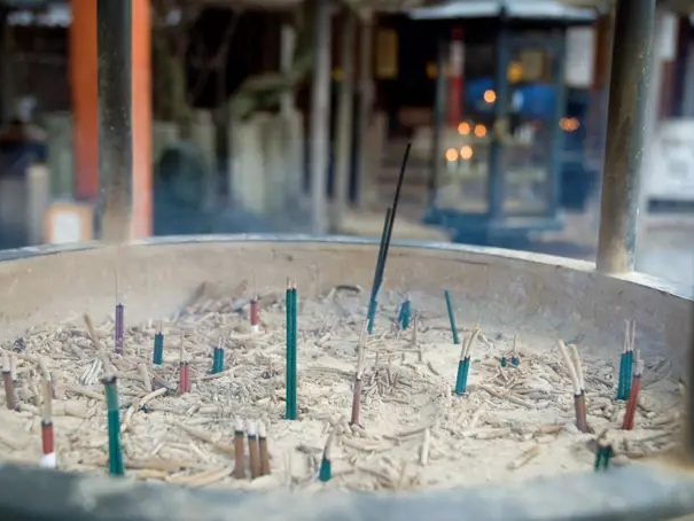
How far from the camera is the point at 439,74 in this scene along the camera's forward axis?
784 centimetres

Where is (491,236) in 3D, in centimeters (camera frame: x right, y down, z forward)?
(130, -21, 767)

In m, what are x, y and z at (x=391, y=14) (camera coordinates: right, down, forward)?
(0.52, -2.88, 9.97)

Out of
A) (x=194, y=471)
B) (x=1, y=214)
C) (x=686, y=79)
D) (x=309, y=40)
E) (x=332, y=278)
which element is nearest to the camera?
(x=194, y=471)

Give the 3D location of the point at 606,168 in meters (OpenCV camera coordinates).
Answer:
(1.00, -0.36, 3.30)

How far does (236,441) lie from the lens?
6.42 ft

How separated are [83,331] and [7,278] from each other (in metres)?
0.34

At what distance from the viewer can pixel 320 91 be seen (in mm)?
7206

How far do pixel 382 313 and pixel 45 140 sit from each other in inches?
259

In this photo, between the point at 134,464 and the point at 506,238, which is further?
the point at 506,238

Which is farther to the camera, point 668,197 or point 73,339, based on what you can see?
point 668,197

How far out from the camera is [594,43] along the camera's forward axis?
9.94 meters

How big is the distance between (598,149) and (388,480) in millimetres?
9024

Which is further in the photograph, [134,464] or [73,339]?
[73,339]

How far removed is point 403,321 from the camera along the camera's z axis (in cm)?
352

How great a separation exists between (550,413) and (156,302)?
182 centimetres

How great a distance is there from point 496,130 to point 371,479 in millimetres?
5671

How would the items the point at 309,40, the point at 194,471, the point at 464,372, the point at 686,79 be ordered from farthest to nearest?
1. the point at 686,79
2. the point at 309,40
3. the point at 464,372
4. the point at 194,471

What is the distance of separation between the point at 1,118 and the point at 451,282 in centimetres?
828

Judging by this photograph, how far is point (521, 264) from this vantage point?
3.55m

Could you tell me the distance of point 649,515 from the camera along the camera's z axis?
1321mm

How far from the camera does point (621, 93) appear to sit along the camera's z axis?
3204 mm

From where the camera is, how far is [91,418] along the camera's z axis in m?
2.45
